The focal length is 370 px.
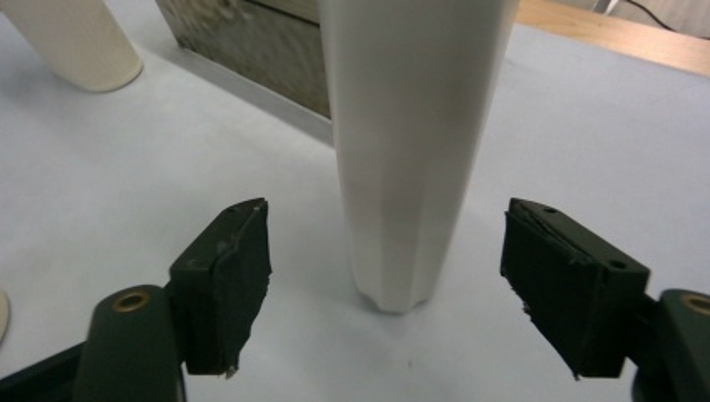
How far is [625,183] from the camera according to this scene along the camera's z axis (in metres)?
0.226

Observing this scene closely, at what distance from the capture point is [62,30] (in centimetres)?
27.0

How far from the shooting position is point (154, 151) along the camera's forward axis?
27.0cm

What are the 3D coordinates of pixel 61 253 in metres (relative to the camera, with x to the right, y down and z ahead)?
(-0.183, 0.033, 0.225)

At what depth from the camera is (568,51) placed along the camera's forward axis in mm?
305

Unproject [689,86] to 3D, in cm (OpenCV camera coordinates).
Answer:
(25.0, -8.5, 27.1)

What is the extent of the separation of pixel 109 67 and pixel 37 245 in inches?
6.21

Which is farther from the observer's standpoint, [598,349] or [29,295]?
[29,295]

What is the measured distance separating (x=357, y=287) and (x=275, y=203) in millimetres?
80

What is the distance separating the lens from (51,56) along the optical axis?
0.290 meters

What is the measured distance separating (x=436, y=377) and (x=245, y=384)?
0.092 meters

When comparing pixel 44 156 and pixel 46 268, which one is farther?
pixel 44 156

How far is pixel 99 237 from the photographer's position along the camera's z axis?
23.0cm

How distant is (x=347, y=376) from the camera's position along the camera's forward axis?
6.89 inches

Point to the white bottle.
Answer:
(411, 151)

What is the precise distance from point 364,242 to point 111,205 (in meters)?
0.195

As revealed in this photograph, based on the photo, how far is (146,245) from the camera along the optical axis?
22.4 cm

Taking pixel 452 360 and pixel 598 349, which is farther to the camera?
pixel 452 360
